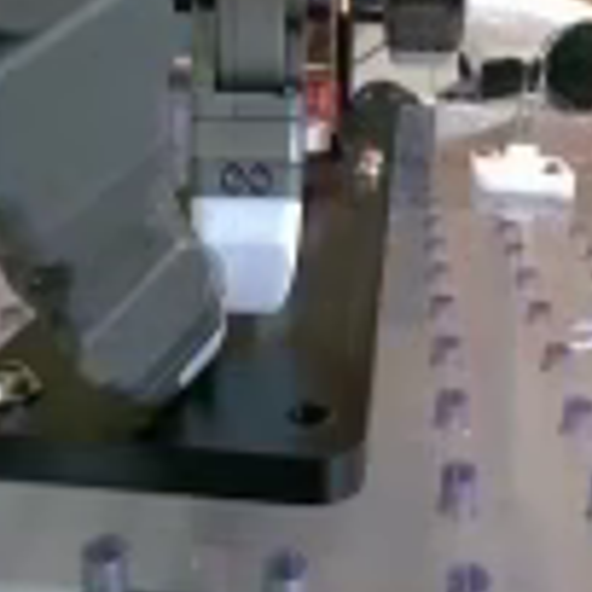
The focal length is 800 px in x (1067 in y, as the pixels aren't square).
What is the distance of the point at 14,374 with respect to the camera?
0.467 feet

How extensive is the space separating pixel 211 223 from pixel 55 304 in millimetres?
73

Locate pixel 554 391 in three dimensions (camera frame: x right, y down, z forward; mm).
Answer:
(52, 15, 157)

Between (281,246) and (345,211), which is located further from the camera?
(345,211)

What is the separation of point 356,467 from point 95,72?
6.3cm

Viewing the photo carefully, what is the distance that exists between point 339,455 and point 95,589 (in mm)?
37

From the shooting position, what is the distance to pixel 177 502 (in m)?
0.12

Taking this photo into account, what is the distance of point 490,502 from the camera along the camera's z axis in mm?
124

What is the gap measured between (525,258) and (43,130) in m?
0.18

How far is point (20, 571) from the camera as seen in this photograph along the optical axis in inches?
4.40

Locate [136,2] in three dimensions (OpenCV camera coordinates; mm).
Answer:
(-16, -22, 81)

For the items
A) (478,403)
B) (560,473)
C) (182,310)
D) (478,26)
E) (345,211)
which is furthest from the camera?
(478,26)

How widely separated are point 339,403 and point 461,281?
3.52 inches

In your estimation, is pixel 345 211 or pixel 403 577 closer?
pixel 403 577

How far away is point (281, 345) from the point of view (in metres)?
0.16

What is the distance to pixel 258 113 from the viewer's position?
16.4 cm

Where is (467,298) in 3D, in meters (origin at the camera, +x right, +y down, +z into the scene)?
(0.045, 0.001, 0.204)

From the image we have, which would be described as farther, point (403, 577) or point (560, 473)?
point (560, 473)

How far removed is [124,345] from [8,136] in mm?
28

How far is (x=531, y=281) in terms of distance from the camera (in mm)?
215

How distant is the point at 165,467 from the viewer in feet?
0.41

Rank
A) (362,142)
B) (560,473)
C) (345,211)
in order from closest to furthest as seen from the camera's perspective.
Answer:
(560,473) → (345,211) → (362,142)

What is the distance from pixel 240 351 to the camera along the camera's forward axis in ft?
0.50
